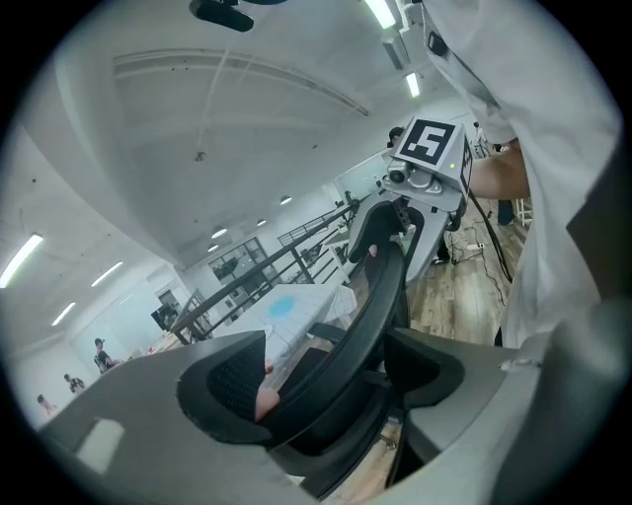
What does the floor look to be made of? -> Wood or wood-look planks
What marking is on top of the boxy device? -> It has a black and white square marker pattern.
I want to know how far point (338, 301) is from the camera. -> 0.87 m
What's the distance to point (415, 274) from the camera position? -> 0.13 m
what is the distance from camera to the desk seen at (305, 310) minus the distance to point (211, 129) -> -0.99 m
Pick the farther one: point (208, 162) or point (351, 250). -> Point (208, 162)
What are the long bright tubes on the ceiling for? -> Lighting the room
